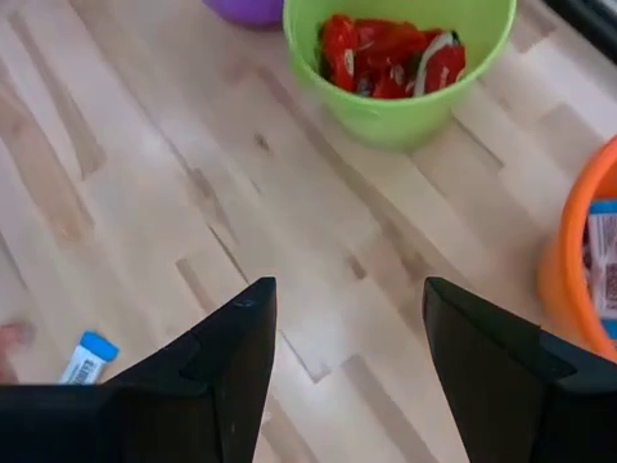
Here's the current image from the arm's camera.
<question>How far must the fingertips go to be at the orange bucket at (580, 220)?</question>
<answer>0.151 meters</answer>
